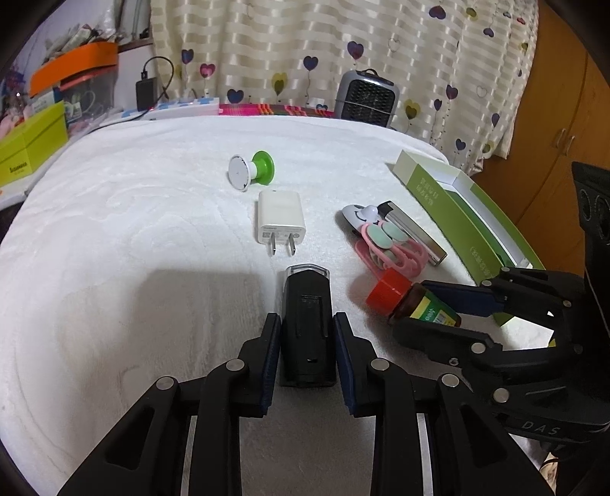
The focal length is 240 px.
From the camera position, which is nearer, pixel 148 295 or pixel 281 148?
pixel 148 295

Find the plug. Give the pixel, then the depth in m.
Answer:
[280,218], 0.160 m

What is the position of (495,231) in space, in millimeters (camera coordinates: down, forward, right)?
(-41, 265, 288)

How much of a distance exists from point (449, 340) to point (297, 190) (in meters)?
0.179

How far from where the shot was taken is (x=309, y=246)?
171mm

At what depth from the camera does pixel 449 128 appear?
0.736 metres

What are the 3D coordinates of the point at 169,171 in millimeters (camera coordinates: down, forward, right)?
(-89, 198, -137)

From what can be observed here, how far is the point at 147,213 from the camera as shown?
15.8 cm

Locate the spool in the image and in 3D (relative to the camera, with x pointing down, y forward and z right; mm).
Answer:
(252, 172), at (-76, 193, -46)

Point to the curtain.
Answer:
(381,46)

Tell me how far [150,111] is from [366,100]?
1.346 ft

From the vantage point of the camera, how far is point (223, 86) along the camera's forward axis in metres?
0.478

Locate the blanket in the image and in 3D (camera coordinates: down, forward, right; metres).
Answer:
(114, 237), at (-0.017, 0.136, -0.145)

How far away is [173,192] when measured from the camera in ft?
0.587

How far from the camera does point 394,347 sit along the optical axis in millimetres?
130

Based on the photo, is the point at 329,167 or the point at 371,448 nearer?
the point at 371,448

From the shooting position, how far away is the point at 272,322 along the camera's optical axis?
0.352ft

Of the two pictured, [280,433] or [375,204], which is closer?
[280,433]

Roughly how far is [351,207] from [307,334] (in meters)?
0.116

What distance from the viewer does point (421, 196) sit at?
24.8 cm

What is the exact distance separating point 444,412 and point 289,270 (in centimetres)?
10.5
